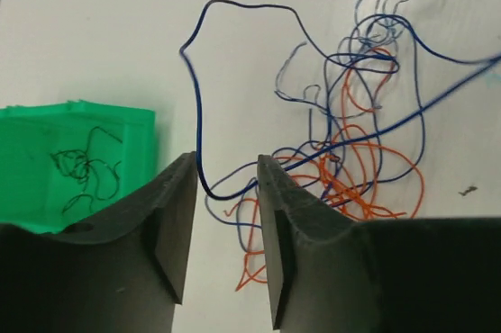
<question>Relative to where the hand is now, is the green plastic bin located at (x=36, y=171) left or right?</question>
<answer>left</answer>
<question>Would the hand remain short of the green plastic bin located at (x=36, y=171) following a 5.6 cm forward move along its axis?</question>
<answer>yes</answer>
